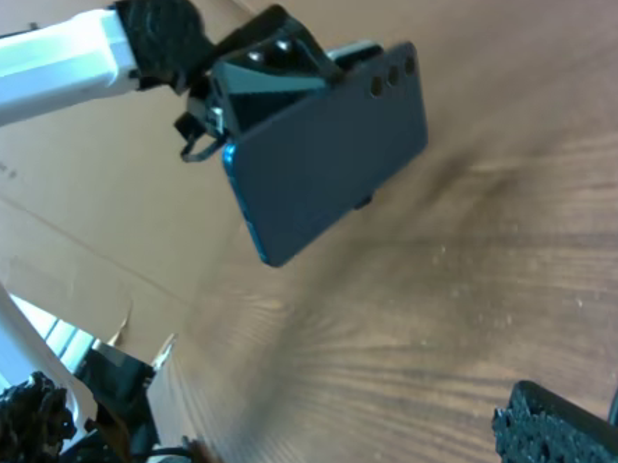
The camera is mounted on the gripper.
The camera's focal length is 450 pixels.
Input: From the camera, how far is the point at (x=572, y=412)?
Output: 7.8 cm
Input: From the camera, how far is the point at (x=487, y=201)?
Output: 35.2 cm
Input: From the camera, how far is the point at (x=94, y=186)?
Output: 90.9 cm
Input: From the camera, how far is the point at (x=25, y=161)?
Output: 86.4 cm
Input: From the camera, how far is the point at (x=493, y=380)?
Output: 26.1 cm
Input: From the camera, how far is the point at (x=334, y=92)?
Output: 25.3 cm
